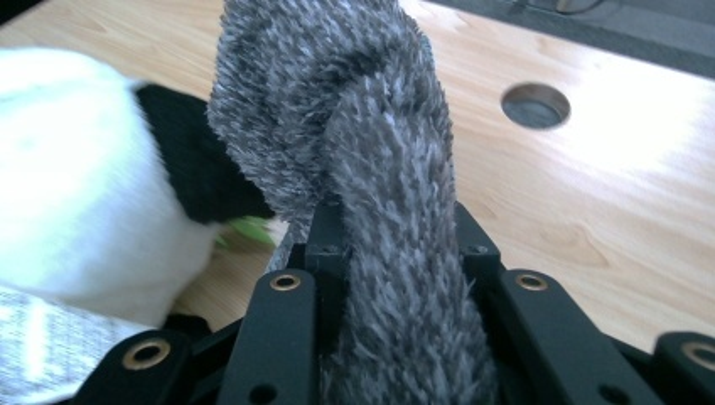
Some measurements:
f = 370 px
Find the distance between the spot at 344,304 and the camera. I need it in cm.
7.8
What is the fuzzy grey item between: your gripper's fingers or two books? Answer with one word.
Fingers
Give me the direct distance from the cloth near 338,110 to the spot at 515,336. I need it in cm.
6.4
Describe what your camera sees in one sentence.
My black gripper is holding something grey and fuzzy above a light wooden table, with a white and black plush-looking object to the left and a round hole in the tabletop to the right.
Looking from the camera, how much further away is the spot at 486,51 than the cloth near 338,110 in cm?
22.1
